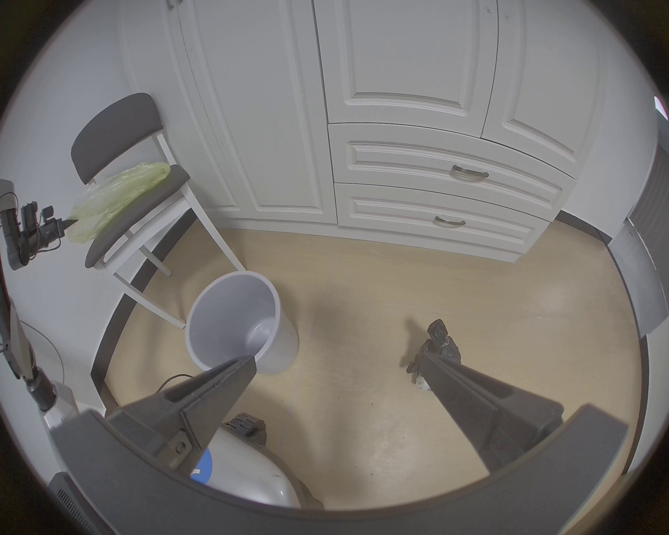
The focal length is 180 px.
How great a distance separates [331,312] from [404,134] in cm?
54.9

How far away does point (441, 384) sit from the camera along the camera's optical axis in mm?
67

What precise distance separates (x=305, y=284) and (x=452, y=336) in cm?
52.1

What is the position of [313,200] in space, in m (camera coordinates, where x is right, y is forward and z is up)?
(-0.072, 0.621, 0.243)

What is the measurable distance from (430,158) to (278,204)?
0.55 metres

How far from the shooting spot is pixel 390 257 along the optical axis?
0.68 metres

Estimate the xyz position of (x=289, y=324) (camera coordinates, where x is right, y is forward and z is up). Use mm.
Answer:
(-115, 446, -145)

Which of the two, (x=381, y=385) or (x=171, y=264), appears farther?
(x=171, y=264)

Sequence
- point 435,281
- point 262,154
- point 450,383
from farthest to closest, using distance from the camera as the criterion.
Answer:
point 435,281 > point 262,154 > point 450,383

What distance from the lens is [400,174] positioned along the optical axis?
46.4 cm

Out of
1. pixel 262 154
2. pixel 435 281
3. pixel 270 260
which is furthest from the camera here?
pixel 270 260

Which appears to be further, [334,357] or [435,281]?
[435,281]

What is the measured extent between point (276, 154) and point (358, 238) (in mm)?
439

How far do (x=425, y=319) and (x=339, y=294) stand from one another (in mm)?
292

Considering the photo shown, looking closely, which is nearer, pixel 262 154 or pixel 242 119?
pixel 242 119

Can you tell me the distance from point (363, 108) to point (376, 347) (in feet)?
2.09

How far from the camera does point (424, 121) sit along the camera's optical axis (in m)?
0.33

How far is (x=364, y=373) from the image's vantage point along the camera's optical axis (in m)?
0.45

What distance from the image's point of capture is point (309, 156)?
0.49 m

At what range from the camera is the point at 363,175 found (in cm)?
49.7

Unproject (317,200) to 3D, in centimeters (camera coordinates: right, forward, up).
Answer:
(-5.8, 62.0, 24.2)

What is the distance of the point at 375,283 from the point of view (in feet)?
2.03

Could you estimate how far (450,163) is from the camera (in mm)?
393
